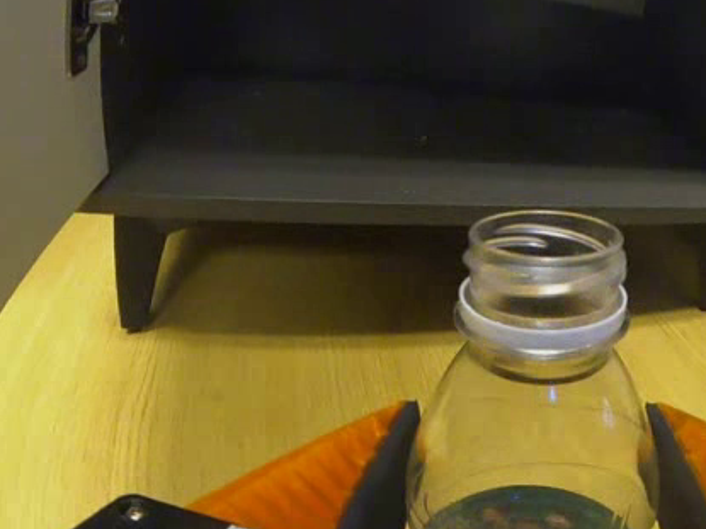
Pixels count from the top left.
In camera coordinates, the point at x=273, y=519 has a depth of 0.103 m.
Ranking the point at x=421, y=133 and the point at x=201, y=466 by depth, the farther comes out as the point at x=421, y=133.
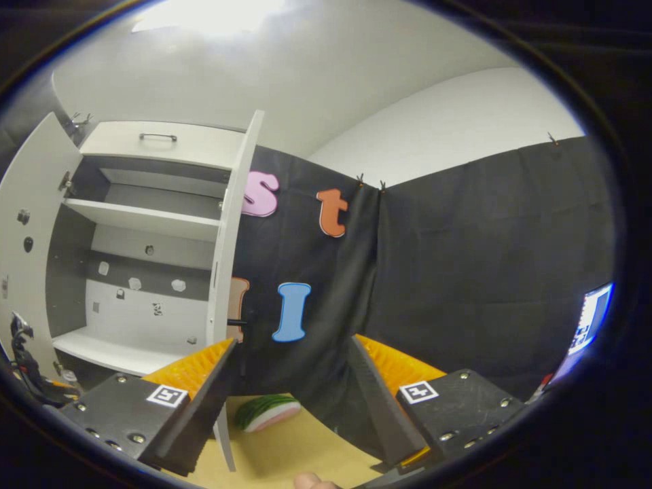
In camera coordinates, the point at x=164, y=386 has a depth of 0.055 m.
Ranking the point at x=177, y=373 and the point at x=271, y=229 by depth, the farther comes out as the point at x=271, y=229.
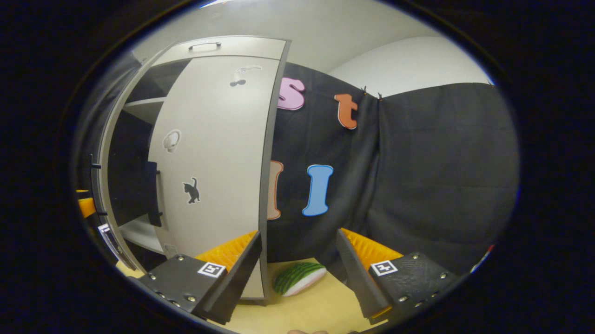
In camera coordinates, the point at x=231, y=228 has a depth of 0.253 m.
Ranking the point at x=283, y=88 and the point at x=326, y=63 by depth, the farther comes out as the point at x=326, y=63.
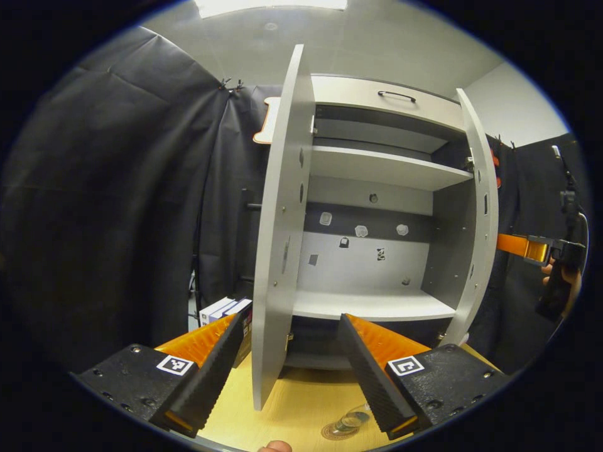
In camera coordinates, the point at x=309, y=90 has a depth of 0.324 m.
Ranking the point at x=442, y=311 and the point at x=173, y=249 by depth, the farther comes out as the point at x=173, y=249.
